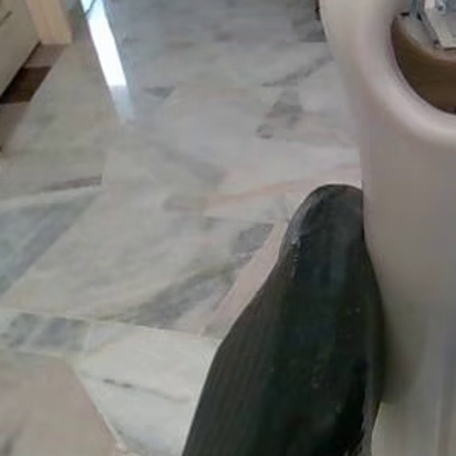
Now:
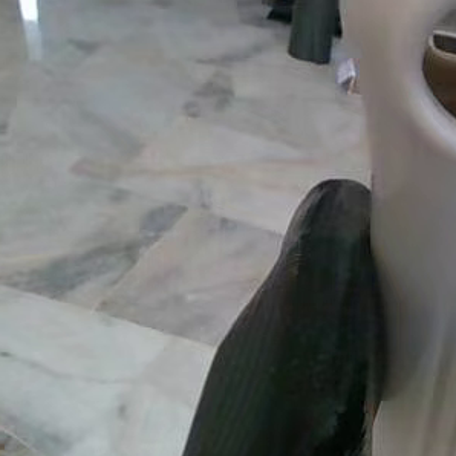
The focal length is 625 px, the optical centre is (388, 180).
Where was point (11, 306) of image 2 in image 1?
[126, 341]
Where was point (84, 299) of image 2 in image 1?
[191, 325]
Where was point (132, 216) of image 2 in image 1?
[223, 241]
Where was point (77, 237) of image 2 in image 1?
[176, 269]
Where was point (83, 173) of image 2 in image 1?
[174, 208]
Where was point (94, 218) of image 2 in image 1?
[189, 248]
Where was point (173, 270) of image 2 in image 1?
hidden
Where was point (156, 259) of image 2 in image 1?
[252, 278]
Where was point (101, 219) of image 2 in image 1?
[196, 248]
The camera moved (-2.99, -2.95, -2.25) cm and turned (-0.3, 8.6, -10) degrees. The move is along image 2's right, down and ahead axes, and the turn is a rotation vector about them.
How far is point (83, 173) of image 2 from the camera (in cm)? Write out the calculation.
In image 1: (174, 208)
Lens distortion: small
With the camera's turn undone = (174, 208) rotated by (0.3, -8.6, 10) degrees = (62, 158)
Disparity in x = 62 - 83 = -21 px
Pixels from centre = 62 - 388 = -326 px
Depth = (focal length · move right - pixels from centre · move ahead) / disparity = (625 · (-2.99) - (-326) · (-2.25)) / (-21) = (-1868.75 - 733.5) / (-21) = -2602.25 / (-21) = 123.9 cm
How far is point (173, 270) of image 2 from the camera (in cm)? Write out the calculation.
In image 1: hidden, so can't triangulate
Depth by eye ≈ 110.8 cm
